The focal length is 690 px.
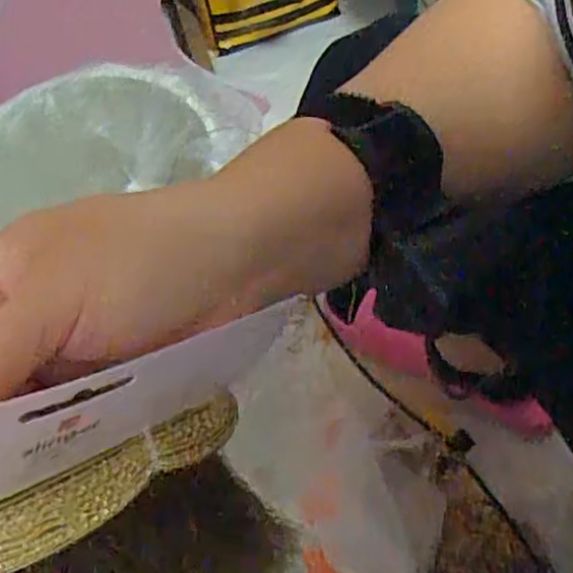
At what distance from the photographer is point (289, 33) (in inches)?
41.12

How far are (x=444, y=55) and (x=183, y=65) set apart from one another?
24.65 inches

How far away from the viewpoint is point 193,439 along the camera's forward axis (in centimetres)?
24.9

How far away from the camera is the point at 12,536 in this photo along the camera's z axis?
0.21m

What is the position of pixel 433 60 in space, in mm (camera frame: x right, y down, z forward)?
(71, -110, 323)

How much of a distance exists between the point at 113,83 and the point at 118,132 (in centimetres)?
4.9

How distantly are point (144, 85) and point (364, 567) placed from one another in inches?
18.45

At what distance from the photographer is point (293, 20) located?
1.02 metres

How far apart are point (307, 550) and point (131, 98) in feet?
1.43

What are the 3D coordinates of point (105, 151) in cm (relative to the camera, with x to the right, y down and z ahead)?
(-18.4, -13.8, 68.9)

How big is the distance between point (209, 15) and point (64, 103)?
38.6 cm

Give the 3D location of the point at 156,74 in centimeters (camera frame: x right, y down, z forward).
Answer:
(-12.9, -21.1, 66.4)

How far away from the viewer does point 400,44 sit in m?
0.32

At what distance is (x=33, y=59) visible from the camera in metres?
0.82

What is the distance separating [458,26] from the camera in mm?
312

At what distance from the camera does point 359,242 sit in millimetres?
269

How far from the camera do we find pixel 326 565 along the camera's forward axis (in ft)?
1.86
